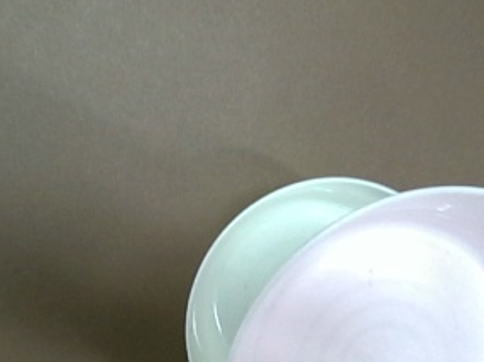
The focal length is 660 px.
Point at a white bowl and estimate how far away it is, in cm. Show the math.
Pixel: (239, 276)
Opposite edges: (186, 350), (339, 178)
Apparent size = sqrt((339 - 186)**2 + (350 - 178)**2) = 230 px
Real size ~ 10.3 cm
Distance = focal length * real size / apparent size = 660 * 10.3 / 230 = 29.6 cm
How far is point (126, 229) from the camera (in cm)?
28.9
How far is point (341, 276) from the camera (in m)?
0.191
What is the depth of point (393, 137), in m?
0.307
